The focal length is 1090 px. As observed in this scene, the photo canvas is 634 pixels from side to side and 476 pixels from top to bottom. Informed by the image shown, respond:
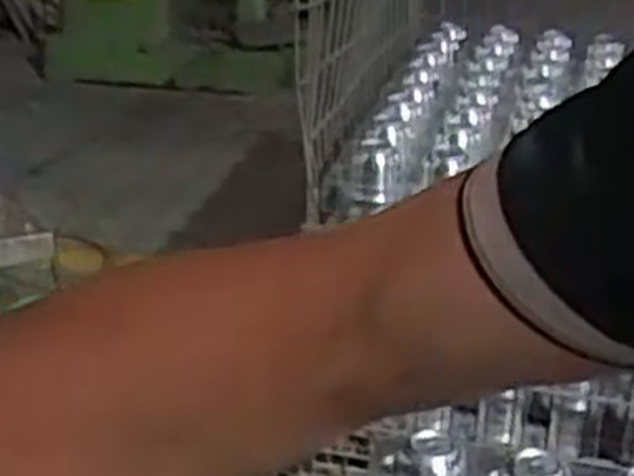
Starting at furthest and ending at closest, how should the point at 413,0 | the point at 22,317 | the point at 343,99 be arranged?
the point at 413,0 → the point at 343,99 → the point at 22,317

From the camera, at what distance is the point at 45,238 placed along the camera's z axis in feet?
2.415

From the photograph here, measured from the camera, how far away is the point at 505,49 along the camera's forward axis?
200.7 centimetres

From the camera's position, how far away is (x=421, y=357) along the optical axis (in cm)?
36.8

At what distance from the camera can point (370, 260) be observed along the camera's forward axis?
399 mm

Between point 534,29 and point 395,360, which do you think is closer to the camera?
point 395,360

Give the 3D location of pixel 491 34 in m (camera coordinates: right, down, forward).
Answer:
(0.329, -0.384, 2.072)

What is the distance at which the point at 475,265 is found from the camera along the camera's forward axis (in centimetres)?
34.6

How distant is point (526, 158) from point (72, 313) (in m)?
0.158

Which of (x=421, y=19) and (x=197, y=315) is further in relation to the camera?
(x=421, y=19)

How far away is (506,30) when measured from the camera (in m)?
2.089

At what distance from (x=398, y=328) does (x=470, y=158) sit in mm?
1183

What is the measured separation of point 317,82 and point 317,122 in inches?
2.51

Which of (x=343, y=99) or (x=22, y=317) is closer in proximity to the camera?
(x=22, y=317)

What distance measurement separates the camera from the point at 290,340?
38.8cm

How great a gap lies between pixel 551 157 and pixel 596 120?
0.057 ft

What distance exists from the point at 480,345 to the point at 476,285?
0.023 metres

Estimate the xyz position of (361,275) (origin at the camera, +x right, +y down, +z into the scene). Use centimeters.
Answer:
(1.6, 1.4, 39.7)

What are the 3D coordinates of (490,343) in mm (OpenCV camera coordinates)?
(56, 34, 359)

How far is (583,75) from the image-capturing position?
1937 millimetres

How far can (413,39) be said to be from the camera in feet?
6.822

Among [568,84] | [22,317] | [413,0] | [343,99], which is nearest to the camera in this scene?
[22,317]

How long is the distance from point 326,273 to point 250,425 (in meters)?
0.061
